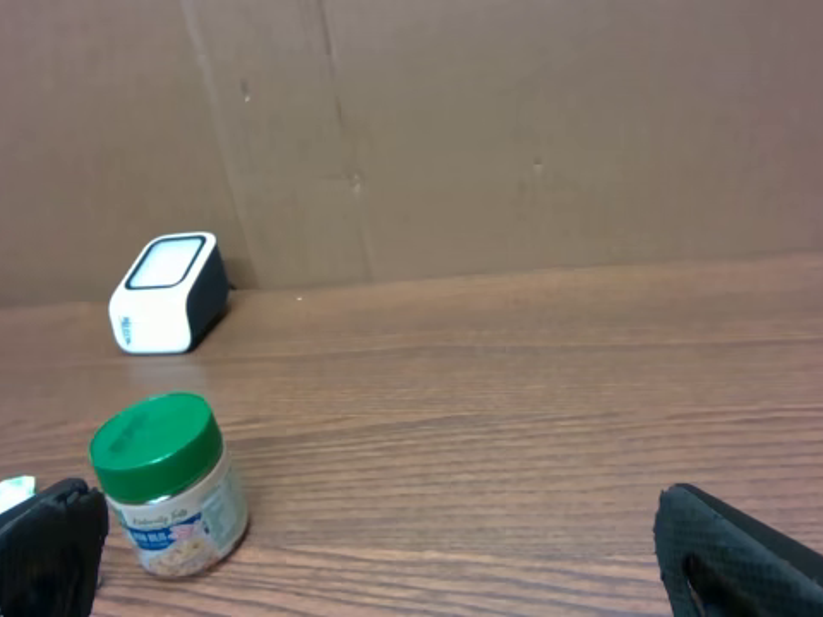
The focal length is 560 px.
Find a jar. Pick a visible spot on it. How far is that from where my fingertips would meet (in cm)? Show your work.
Where the fingertips would meet: pixel (390, 510), depth: about 9.5 cm
Jar: pixel (162, 463), depth: about 27.9 cm
Forward = object depth - fingertip depth = 27.9 - 9.5 = 18.4 cm
Right of the fingertips: about -11.5 cm
Down from the fingertips: about 4.4 cm
Distance = sqrt(forward^2 + right^2 + down^2) = sqrt(18.4^2 + (-11.5)^2 + 4.4^2) = 22.1 cm
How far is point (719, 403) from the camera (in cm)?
37.5
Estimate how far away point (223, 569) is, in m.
0.315
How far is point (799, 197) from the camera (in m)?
0.537
